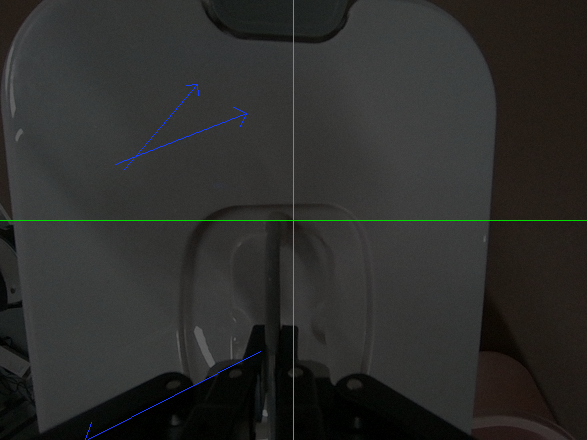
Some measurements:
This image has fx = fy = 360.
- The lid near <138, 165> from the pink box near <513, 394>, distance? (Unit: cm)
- In the real scene, the lid near <138, 165> and the pink box near <513, 394> are separated by 40.6 cm, point to point.
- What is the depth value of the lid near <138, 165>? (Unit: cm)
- The lid near <138, 165> has a depth from the camera of 16.0 cm.
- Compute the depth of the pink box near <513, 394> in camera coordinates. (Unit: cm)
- The pink box near <513, 394> has a depth from the camera of 35.8 cm.
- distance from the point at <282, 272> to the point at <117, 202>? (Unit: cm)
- The distance from the point at <282, 272> to the point at <117, 202> is 8.4 cm.
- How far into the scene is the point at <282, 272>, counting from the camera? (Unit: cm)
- The estimated depth of the point at <282, 272> from the camera is 17.9 cm.
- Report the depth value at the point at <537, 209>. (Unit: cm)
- Along the camera's viewing axis, the point at <537, 209> is 39.4 cm out.
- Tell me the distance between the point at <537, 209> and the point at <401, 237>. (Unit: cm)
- The direct distance between the point at <537, 209> and the point at <401, 237> works out to 30.2 cm.
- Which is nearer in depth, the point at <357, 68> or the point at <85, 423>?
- Of the point at <357, 68> and the point at <85, 423>, nearest the camera position is the point at <85, 423>.
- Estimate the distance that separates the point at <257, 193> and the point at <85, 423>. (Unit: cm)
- The segment joining the point at <257, 193> and the point at <85, 423> has a length of 10.8 cm.
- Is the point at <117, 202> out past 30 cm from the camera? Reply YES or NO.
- NO
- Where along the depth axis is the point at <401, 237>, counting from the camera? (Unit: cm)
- From where the picture was taken, the point at <401, 237> is about 18.3 cm away.
